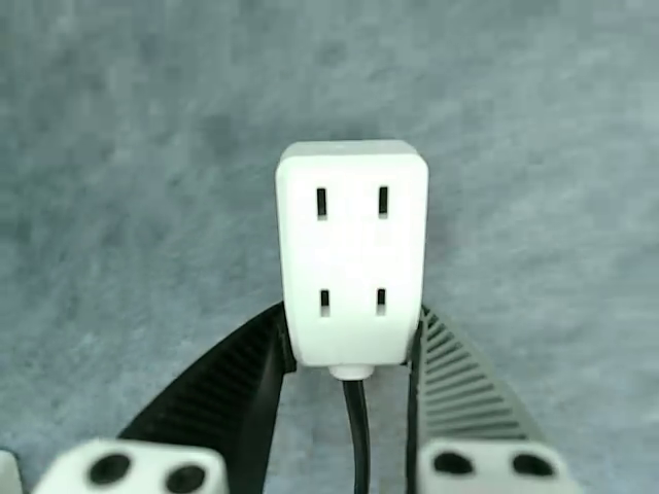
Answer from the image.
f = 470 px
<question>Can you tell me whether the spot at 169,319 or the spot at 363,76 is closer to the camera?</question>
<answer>spot at 363,76</answer>
